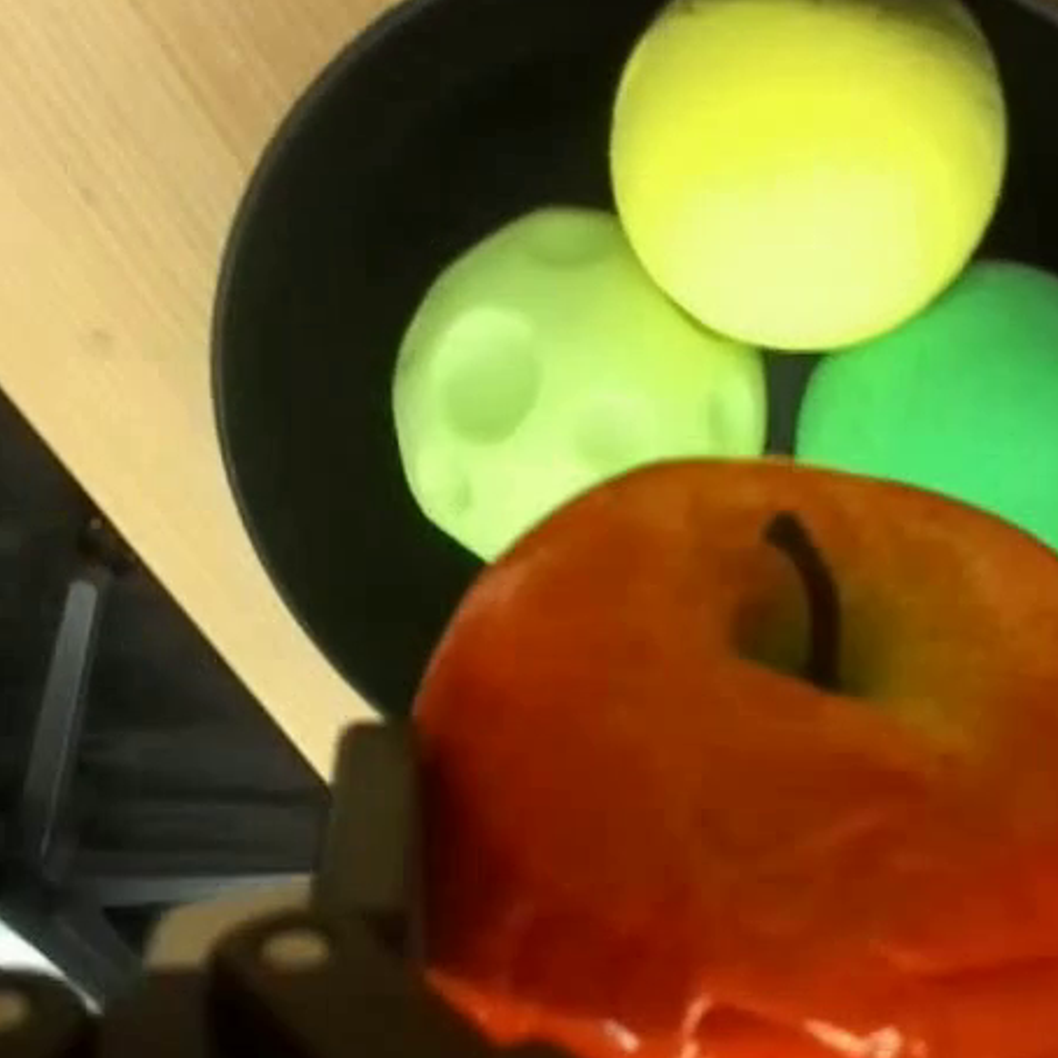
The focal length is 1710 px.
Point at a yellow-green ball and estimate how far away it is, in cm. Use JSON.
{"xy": [805, 96], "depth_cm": 26.2}
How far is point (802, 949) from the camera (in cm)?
13.2
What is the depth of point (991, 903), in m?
0.14
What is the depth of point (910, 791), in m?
0.14
